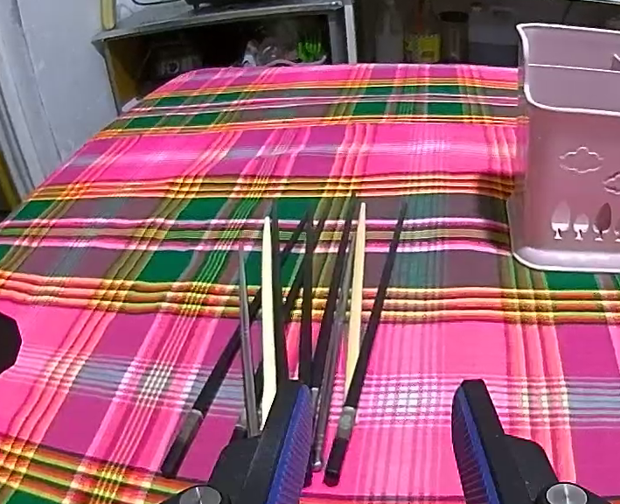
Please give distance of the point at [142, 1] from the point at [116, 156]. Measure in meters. 1.317 meters
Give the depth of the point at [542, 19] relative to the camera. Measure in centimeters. 144.9 centimeters
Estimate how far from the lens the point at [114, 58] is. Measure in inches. 58.9 inches
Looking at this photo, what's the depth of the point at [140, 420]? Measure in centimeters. 27.5 centimeters
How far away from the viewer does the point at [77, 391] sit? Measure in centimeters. 29.7 centimeters
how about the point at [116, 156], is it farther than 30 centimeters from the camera Yes
